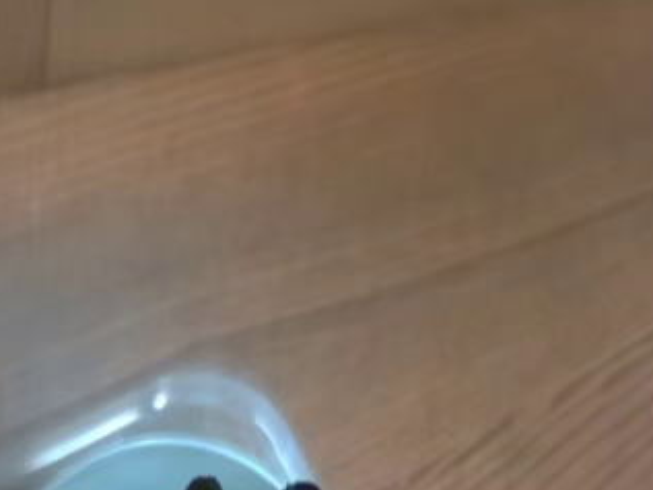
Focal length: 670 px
Seen from the camera, of point 99,58 and point 522,122 the further one is point 522,122.
A straight line from point 272,213 to point 229,11 would be eleven centimetres long.
The camera sees point 542,182 at a depth of forty-seven centimetres.
Point 460,404 appears at a camera distance of thirty-seven centimetres.
